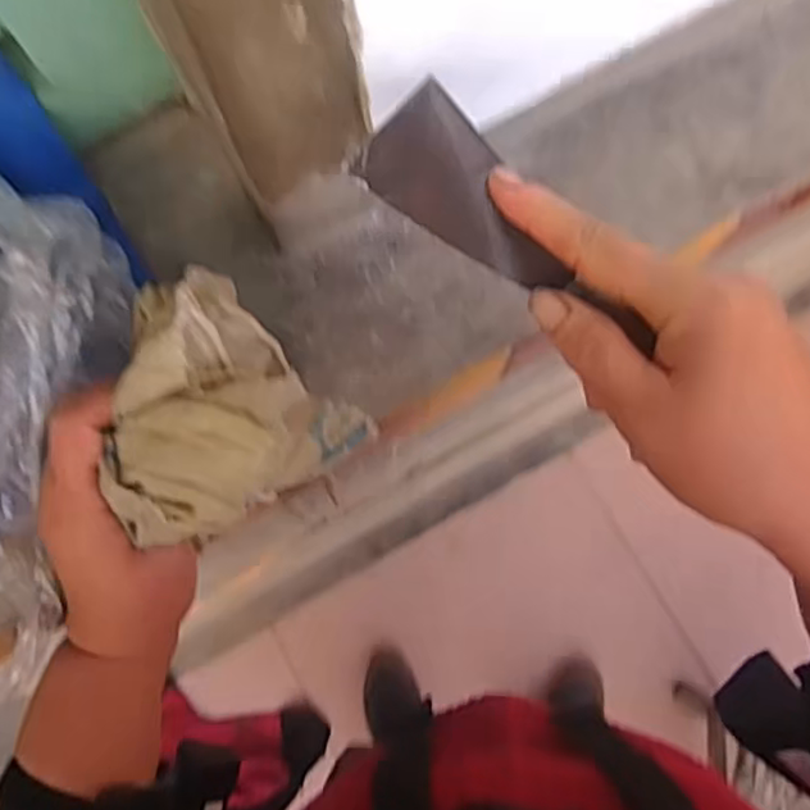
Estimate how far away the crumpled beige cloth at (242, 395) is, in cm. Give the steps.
Opposite edges: (137, 546), (354, 405)
Real size ≈ 10.9 cm
Size in pixels = sqrt((354 - 137)^2 + (546 - 405)^2) = 259 px
Focal length ≈ 780 px
Distance from the camera = focal length * real size / size in pixels = 780 * 10.9 / 259 = 32.8 cm
